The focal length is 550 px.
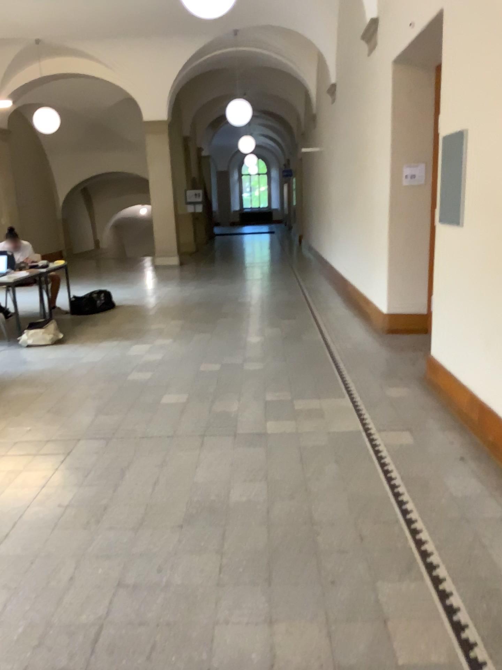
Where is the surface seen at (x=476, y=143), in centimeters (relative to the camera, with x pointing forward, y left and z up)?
(331, -136, 111)

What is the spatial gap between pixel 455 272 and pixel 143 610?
2.83 metres

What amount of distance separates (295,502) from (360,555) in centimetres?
49

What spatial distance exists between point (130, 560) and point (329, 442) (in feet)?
4.84

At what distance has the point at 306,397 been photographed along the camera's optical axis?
4.11 metres

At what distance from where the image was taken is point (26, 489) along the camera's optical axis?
291cm

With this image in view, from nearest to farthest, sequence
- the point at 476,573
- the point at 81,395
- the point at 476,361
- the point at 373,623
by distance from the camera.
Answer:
the point at 373,623
the point at 476,573
the point at 476,361
the point at 81,395

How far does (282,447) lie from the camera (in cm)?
331

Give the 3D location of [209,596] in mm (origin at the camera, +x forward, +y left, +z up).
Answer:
(2082, 155, -1022)

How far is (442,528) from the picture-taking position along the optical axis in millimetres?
2436

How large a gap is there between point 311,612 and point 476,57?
10.1 feet

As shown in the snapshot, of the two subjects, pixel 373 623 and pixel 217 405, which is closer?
pixel 373 623

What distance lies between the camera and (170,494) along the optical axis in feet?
9.23

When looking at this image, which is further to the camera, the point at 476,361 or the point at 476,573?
the point at 476,361

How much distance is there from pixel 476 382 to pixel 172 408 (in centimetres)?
207

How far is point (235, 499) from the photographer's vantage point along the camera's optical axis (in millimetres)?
2746

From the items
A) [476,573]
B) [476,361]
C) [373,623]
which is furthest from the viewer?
[476,361]

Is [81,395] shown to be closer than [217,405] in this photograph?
No

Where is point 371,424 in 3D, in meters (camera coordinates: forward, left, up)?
(3.62, -0.80, -0.64)

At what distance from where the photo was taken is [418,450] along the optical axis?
3213mm

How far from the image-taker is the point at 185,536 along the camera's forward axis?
245cm

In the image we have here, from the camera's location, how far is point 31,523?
259 centimetres

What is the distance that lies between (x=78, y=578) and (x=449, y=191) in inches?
123
